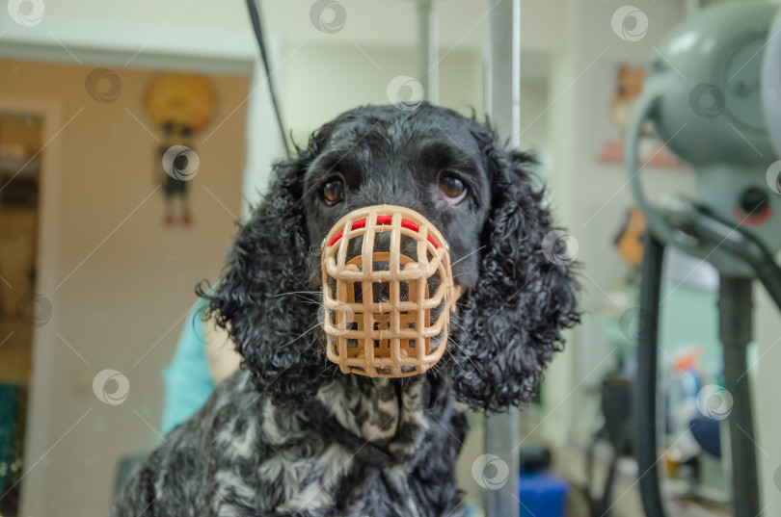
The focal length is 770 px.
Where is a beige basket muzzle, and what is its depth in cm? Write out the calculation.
Position in the image: (387, 292)
Edges: (383, 205), (389, 376)
Apparent span = sqrt((389 - 383)^2 + (376 - 205)^2) = 171 px
Physical span: about 12.0 cm
Depth = focal length * physical span / apparent span = 770 * 12.0 / 171 = 54.0 cm
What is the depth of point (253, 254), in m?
0.742
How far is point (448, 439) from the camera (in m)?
0.767
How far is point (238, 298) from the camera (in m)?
0.732
